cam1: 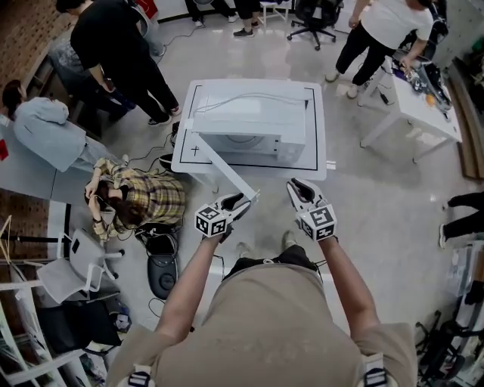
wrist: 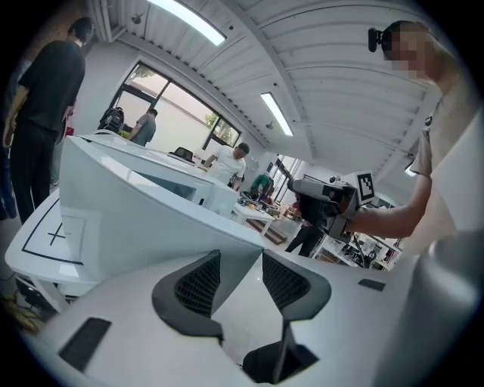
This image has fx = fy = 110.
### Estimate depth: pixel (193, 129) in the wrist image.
The range from the camera to pixel (193, 129) in the wrist image is 277 centimetres.

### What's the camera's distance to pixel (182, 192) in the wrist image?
Pixel (182, 192) in the wrist image sits 38 centimetres from the camera.

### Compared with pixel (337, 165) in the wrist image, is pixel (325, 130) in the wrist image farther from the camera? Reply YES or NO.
NO.

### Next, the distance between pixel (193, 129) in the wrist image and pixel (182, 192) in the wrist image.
Measured point to point, pixel (193, 129) in the wrist image and pixel (182, 192) in the wrist image are 319 centimetres apart.

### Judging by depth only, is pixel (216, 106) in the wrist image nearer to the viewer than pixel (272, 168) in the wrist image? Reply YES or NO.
YES.

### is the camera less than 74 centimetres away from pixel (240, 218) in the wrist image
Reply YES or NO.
NO.

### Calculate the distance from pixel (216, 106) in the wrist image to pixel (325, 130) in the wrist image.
Measured point to point, pixel (216, 106) in the wrist image and pixel (325, 130) in the wrist image are 279 centimetres apart.

